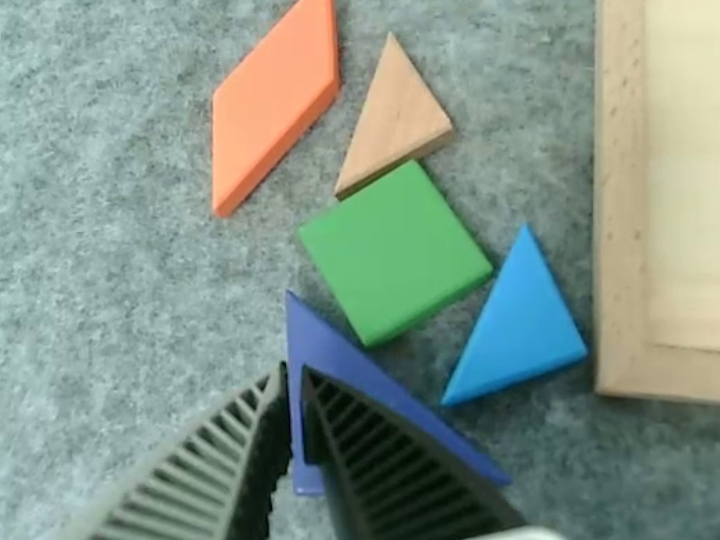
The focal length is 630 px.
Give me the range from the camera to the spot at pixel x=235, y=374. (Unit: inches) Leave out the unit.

6.2

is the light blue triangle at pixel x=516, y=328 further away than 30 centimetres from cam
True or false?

False

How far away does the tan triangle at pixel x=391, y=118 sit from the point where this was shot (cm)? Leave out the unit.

16.3

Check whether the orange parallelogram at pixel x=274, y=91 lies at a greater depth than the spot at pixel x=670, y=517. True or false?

True

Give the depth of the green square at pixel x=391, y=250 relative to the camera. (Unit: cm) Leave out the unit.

14.9

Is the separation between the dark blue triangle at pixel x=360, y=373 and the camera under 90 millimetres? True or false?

False

